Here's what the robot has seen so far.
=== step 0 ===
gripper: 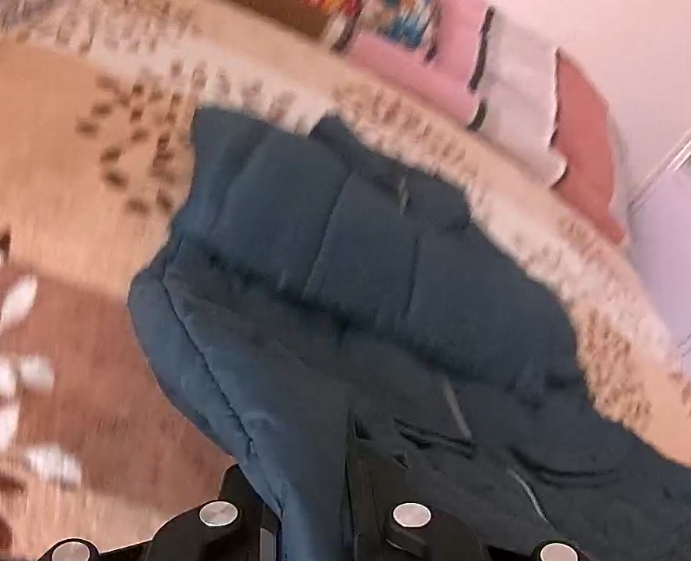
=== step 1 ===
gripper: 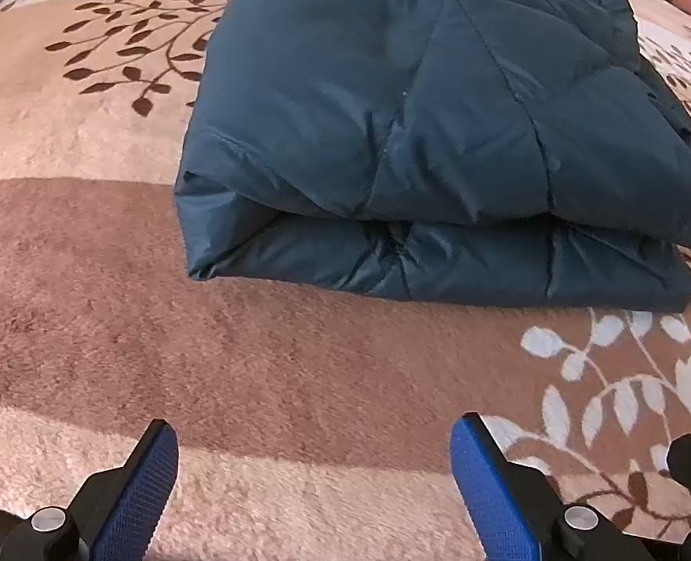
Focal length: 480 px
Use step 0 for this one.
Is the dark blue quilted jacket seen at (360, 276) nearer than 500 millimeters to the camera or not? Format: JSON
{"answer": true}
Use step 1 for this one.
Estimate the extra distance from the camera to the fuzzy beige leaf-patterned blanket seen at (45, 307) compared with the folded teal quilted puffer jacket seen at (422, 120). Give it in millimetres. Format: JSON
{"answer_mm": 36}
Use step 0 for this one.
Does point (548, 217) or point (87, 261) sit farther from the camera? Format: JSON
{"answer": "point (548, 217)"}
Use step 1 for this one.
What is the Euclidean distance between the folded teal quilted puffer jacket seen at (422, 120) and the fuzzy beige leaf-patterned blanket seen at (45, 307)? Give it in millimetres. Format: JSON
{"answer_mm": 180}
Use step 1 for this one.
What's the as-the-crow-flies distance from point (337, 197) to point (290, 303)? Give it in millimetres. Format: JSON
{"answer_mm": 67}
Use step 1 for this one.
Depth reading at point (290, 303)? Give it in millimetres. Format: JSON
{"answer_mm": 216}
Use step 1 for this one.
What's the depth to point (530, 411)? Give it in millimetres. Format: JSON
{"answer_mm": 203}
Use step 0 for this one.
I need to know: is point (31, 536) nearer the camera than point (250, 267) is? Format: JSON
{"answer": true}
